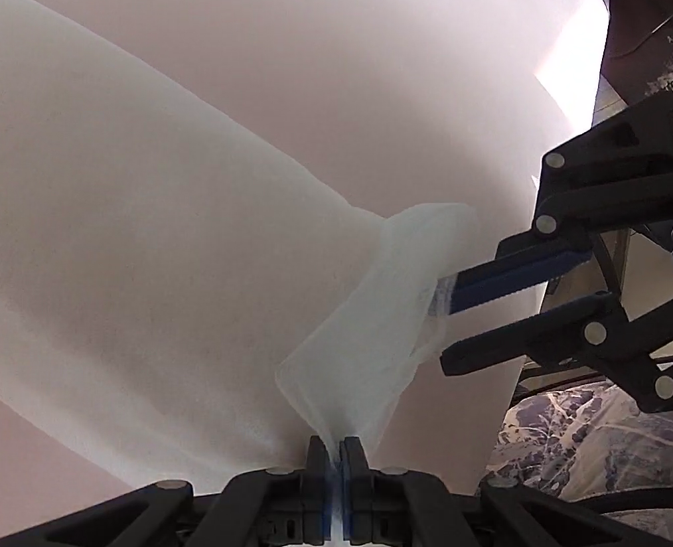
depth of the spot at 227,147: 199 millimeters.
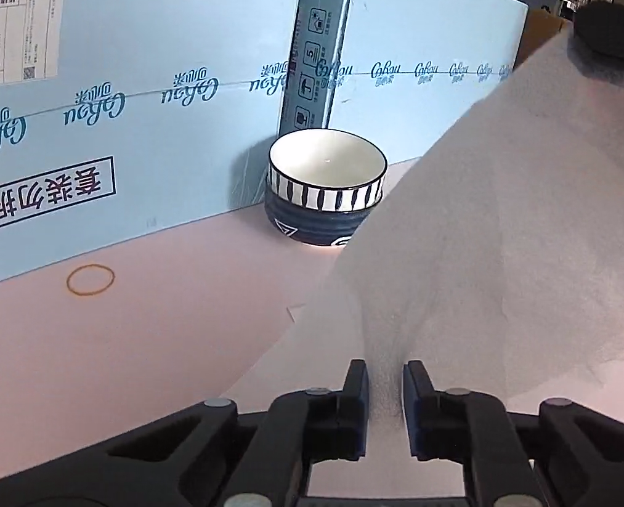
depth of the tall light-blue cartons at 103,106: 339 millimeters.
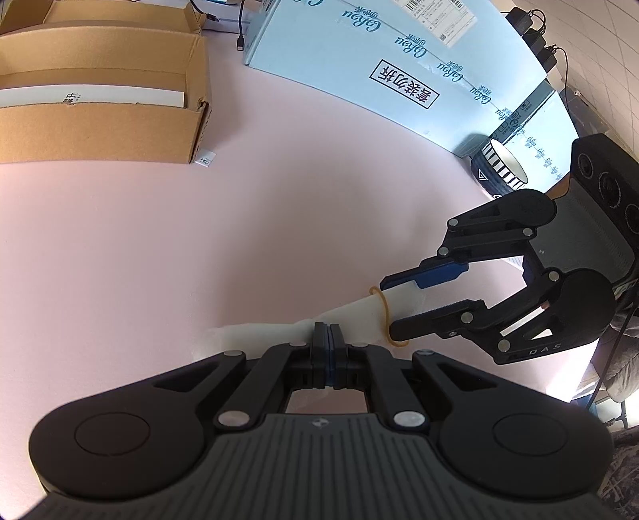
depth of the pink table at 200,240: 165 millimeters.
